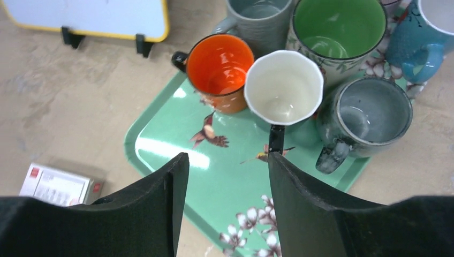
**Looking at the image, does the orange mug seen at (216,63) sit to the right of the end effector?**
No.

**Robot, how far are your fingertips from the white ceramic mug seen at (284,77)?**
14.2 centimeters.

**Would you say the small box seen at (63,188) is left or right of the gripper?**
Left.

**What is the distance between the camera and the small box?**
34.3 centimeters.

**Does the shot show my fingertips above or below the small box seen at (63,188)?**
Above.

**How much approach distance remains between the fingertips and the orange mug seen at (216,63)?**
20.4 centimeters.

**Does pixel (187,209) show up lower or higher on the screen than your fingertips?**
Lower.

